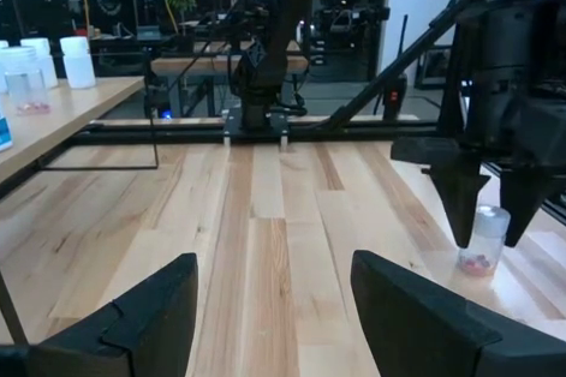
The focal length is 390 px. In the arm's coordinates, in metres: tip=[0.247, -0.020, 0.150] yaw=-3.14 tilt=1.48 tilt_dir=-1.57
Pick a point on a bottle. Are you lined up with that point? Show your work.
Bottle: at (483, 240)
Going straight down, the gripper lands: below the image
Error right in the image ≈ 0.214 m
Error up in the image ≈ 0.220 m
Image right, in the arm's axes = (cos(yaw), sin(yaw)) = (cos(-3.14), sin(-3.14)) = (-1.000, -0.002)
Image up, in the arm's axes = (-sin(yaw), cos(yaw)) = (0.002, -1.000)
Move = error right × image right + error up × image up = 0.214 × (-1.000, -0.002) + 0.220 × (0.002, -1.000) = (-0.214, -0.220) m
New position = tip + move = (0.247, -0.020) + (-0.214, -0.220) = (0.033, -0.240) m
Distance to move = √((-0.214)² + (-0.220)²) = 0.307 m
Lined up (within 0.02 m)? 0.307 ≥ 0.02, so no
